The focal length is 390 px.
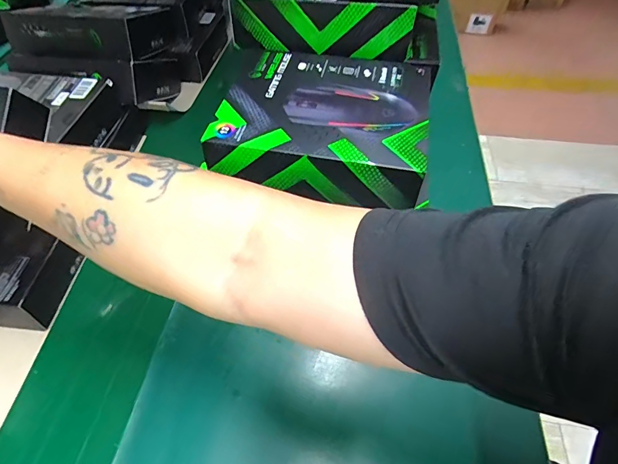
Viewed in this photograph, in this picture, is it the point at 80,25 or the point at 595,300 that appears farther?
the point at 80,25

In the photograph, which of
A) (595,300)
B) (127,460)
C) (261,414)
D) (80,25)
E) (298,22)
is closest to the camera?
(595,300)

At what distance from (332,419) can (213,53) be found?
62.2 cm

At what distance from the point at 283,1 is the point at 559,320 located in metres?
0.363

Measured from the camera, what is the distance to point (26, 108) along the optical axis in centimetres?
36.2

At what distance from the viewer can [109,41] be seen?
20.01 inches

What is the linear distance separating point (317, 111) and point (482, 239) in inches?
7.97

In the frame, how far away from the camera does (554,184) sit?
158.6cm

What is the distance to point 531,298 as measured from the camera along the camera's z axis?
0.552ft

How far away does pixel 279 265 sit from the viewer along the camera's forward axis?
21.6 cm

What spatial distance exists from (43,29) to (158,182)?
0.460 meters

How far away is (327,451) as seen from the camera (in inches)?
13.43

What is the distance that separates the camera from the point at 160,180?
22.2cm

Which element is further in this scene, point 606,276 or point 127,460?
point 127,460

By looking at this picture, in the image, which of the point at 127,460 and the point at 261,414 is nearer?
the point at 127,460

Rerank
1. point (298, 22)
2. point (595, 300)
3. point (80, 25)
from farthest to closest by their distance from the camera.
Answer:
point (80, 25)
point (298, 22)
point (595, 300)

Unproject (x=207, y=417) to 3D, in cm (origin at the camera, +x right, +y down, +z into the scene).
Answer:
(-9.0, 16.3, 34.1)

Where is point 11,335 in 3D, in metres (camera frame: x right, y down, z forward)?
(-0.300, 0.104, 0.376)

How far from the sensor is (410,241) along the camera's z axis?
19.6cm

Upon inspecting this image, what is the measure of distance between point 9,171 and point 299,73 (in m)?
0.258

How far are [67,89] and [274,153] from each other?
327 mm

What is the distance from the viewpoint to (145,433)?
1.063 feet

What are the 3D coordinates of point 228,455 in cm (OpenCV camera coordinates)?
(-7.0, 19.0, 33.2)
